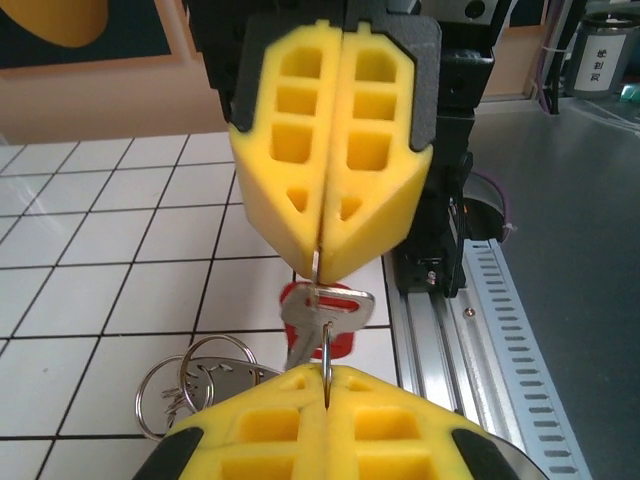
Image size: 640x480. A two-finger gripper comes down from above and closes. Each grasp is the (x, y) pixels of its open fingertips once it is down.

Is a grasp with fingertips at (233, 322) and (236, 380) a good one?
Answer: No

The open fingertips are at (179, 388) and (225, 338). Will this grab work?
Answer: Yes

